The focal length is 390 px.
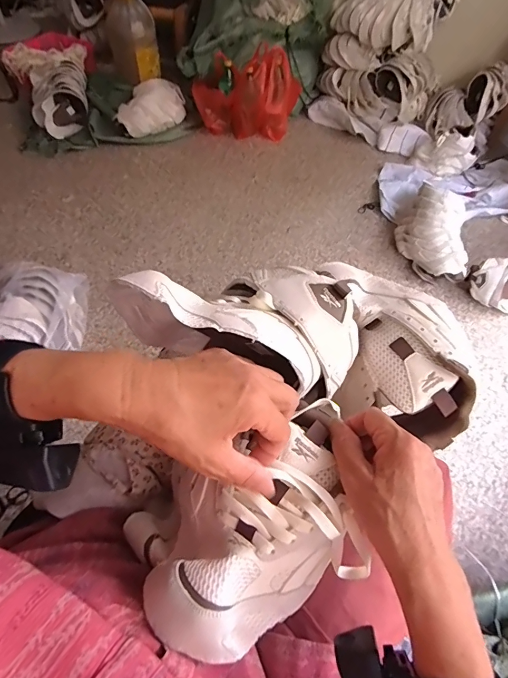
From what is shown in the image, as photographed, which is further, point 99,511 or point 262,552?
point 99,511

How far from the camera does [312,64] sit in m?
1.703

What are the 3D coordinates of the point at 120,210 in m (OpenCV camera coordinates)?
(-0.444, -0.428, 1.299)

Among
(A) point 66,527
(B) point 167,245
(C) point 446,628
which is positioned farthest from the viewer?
(B) point 167,245

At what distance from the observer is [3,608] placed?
0.695ft

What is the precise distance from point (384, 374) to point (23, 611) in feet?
1.037

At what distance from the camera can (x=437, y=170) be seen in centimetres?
149.7

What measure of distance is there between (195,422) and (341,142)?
1696 mm

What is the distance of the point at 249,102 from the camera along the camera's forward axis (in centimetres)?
149.0

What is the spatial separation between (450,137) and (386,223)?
447 mm

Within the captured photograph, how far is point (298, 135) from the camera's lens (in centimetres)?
166.9

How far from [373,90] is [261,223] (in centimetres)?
87.9

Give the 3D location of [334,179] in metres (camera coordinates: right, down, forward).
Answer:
(0.305, -0.600, 1.465)

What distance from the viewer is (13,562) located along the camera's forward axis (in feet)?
0.780

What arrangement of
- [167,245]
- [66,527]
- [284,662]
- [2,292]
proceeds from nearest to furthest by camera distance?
[284,662], [66,527], [2,292], [167,245]

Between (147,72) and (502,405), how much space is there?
5.825 ft

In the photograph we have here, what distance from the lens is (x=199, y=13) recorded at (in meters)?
1.566

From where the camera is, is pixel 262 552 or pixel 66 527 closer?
pixel 262 552

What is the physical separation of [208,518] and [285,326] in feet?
0.549

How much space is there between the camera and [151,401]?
0.767 feet

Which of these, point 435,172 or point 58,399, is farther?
point 435,172

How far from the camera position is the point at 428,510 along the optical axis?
0.863ft

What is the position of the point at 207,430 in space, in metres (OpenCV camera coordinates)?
(-0.029, 0.057, 0.242)
